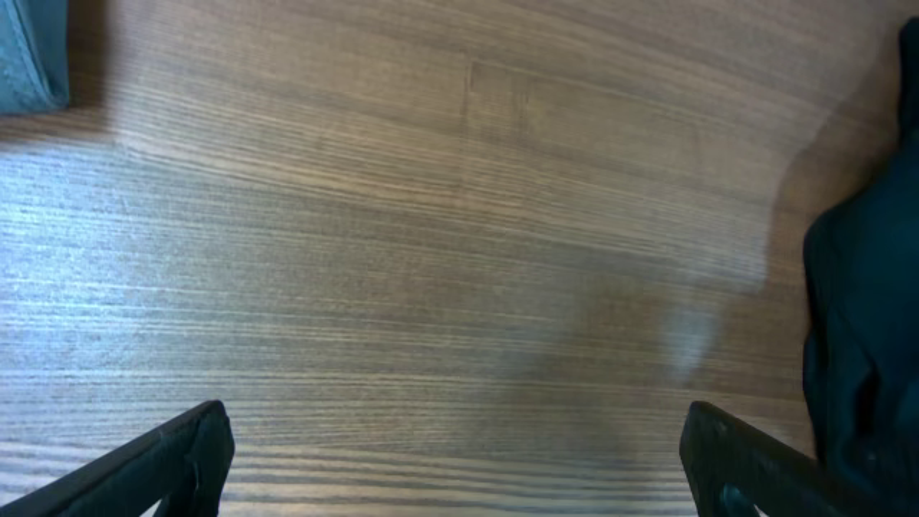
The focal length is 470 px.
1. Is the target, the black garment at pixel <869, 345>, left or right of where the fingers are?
right
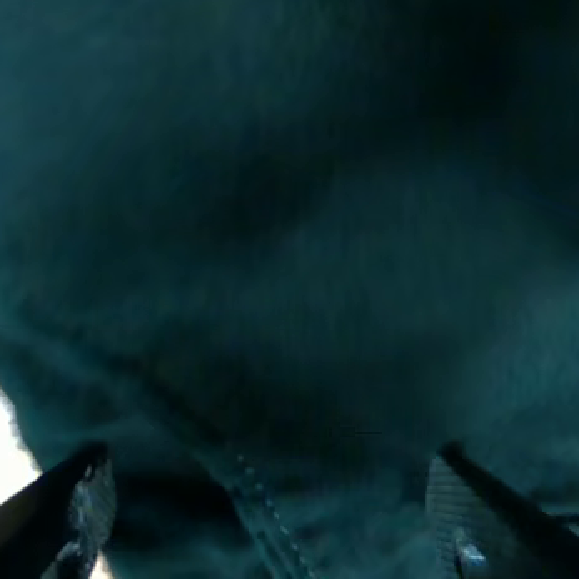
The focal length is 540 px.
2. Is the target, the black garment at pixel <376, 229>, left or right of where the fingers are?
right
